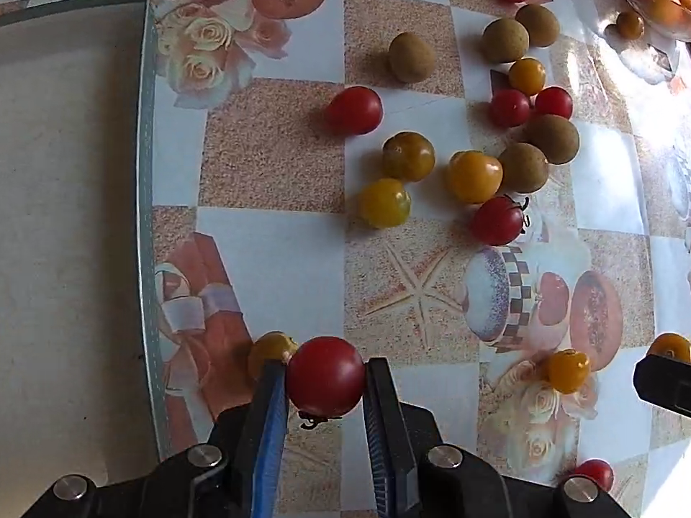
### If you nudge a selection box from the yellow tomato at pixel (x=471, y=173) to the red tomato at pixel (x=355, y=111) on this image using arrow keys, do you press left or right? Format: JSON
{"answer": "left"}

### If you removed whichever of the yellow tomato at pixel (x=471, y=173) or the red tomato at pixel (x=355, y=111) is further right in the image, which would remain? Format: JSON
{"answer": "the red tomato"}

